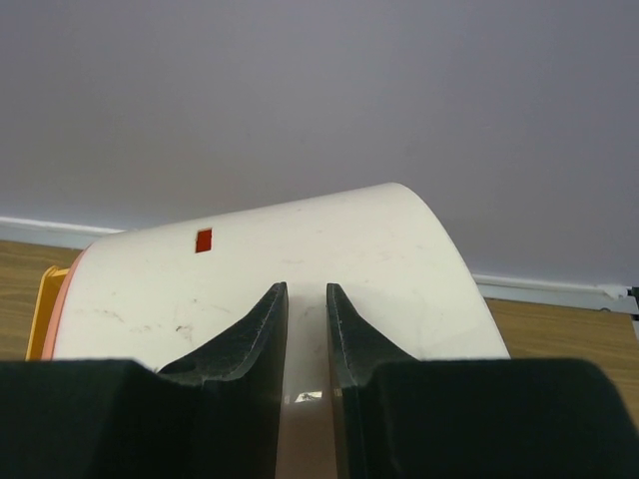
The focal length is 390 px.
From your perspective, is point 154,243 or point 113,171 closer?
point 154,243

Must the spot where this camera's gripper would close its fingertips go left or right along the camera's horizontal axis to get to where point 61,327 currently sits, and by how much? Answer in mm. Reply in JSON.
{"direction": "left", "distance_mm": 95}

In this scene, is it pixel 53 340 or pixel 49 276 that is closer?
pixel 53 340

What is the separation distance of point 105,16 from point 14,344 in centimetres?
35.0

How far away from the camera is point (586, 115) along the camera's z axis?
0.272 m

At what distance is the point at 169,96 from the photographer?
12.28 inches

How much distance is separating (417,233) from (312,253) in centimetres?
4.8

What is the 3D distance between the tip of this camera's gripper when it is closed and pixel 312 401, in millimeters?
39

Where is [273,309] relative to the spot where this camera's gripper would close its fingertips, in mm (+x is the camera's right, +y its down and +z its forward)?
(-9, 1, -31)

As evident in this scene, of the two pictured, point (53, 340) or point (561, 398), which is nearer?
point (561, 398)

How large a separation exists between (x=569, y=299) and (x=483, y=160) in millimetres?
221

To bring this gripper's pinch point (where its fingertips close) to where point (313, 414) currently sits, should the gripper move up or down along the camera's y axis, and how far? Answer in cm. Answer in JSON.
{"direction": "down", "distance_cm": 3.7}

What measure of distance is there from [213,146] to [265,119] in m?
0.062

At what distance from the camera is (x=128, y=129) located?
1.139 feet

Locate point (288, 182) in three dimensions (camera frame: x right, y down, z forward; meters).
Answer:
(-0.032, -0.056, 0.369)

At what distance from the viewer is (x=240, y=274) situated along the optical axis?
0.534ft

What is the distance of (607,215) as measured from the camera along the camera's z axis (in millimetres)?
346

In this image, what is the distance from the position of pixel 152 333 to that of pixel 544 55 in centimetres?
27.2

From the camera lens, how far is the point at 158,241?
182mm

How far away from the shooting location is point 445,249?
0.549ft

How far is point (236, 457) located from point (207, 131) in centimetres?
30.7

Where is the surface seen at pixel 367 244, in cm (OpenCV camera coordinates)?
(2.0, 0.1, 17.2)

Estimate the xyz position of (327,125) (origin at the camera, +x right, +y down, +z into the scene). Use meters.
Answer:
(0.005, -0.093, 0.312)

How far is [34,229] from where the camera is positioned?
498mm

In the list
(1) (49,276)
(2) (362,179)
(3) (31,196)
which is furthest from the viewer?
(3) (31,196)

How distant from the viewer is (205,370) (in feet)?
0.236

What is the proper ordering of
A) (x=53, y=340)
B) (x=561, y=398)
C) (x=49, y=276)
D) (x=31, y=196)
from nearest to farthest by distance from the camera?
(x=561, y=398), (x=53, y=340), (x=49, y=276), (x=31, y=196)
